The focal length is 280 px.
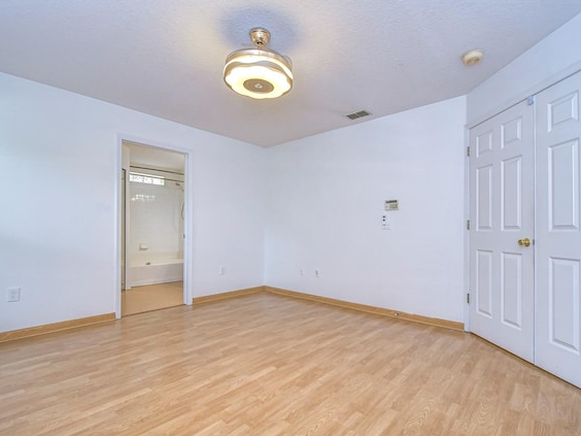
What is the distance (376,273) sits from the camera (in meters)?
3.67

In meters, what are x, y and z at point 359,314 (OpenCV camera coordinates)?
(0.88, 1.24, 3.59)

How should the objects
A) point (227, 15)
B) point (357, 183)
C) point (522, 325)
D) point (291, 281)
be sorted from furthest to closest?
point (291, 281) → point (357, 183) → point (522, 325) → point (227, 15)

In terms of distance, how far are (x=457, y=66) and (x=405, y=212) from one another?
1592 mm

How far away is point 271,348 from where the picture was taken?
251 cm

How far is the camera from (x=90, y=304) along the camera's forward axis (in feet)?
10.5

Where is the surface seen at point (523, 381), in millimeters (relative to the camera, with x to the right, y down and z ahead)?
(1635, 1148, 1962)

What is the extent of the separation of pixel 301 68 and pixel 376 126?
159 centimetres

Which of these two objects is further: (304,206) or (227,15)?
(304,206)

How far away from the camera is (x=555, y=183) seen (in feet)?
6.79

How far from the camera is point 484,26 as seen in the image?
1988 mm

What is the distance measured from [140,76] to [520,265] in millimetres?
3849

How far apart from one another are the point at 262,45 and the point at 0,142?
2.70 meters

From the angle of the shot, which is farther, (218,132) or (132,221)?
(132,221)

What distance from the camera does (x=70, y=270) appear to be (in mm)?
3063

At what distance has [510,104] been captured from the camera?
2450 millimetres

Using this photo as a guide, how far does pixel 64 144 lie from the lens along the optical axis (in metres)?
3.05

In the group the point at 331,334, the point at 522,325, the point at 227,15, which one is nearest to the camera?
the point at 227,15

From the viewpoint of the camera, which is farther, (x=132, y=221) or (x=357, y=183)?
(x=132, y=221)

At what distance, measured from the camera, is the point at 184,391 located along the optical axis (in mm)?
1835

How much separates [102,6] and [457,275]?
12.6ft

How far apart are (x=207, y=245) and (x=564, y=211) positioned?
4032 millimetres

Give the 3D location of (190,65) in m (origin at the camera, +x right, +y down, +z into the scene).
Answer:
(-0.90, -1.37, 2.52)
